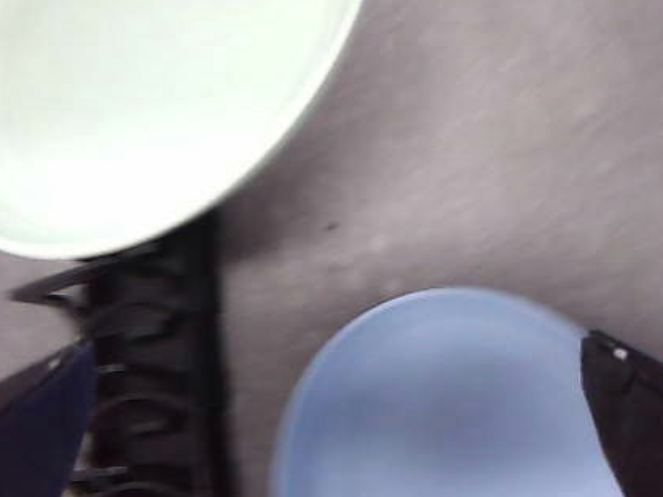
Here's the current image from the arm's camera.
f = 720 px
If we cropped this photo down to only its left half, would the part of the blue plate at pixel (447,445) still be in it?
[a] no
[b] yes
a
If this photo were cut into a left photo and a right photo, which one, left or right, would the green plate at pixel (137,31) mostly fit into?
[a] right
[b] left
b
